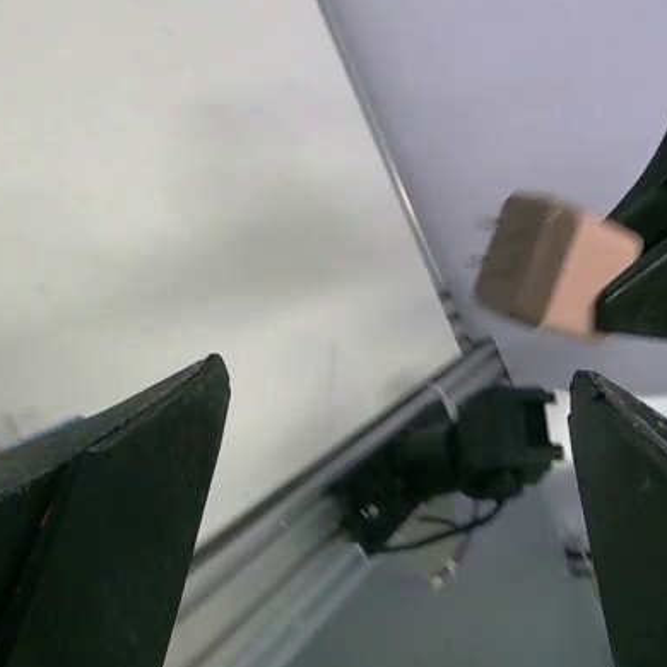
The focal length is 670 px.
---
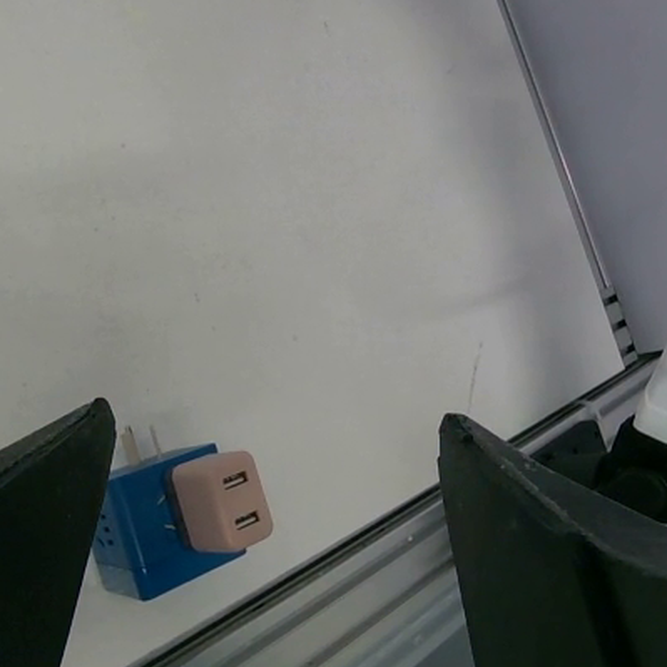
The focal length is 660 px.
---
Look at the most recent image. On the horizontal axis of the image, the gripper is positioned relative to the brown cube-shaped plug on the right.
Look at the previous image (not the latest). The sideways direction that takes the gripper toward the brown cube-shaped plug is right.
